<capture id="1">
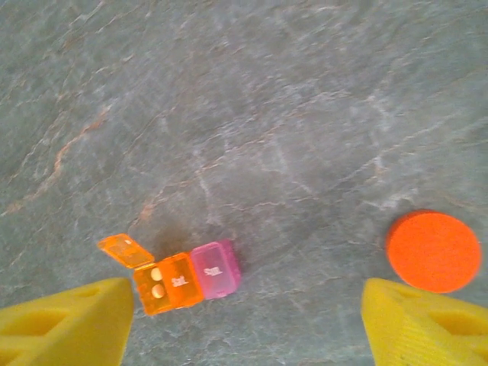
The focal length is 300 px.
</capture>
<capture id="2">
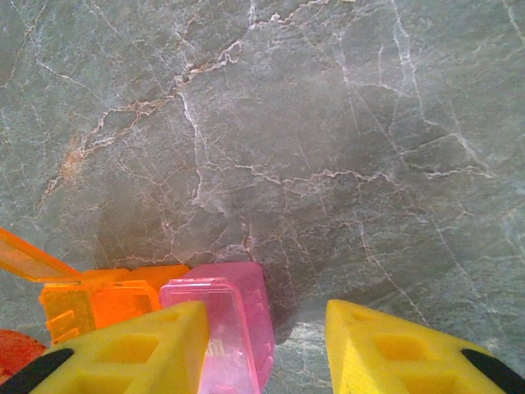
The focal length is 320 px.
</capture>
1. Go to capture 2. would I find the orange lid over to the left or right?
Left.
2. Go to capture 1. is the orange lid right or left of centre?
Right.
